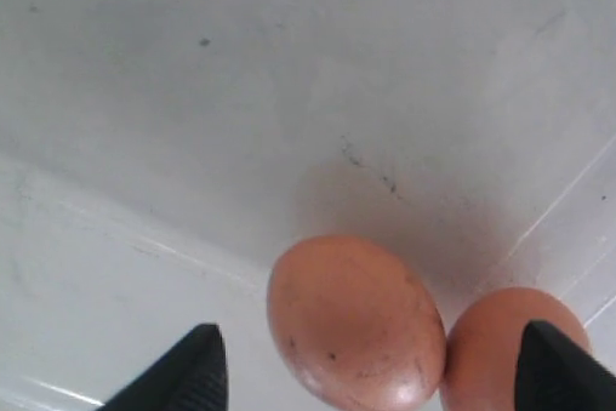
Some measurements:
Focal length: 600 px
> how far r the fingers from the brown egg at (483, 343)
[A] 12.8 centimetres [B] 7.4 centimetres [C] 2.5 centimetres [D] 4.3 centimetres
[D] 4.3 centimetres
